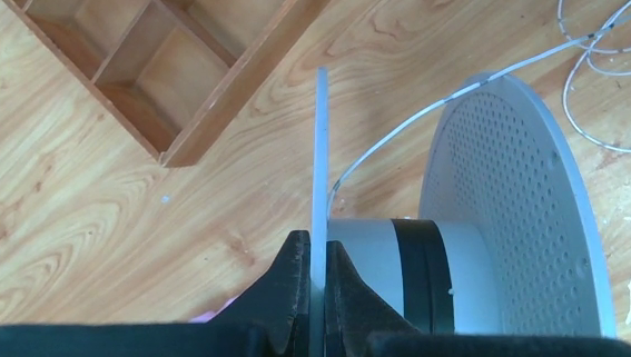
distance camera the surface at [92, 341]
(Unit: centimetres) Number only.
3

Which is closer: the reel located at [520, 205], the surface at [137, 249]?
reel located at [520, 205]

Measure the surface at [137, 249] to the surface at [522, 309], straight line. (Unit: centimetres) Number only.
36

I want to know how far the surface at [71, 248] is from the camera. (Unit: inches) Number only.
18

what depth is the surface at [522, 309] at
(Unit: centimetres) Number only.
14

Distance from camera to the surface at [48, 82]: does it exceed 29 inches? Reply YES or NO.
NO

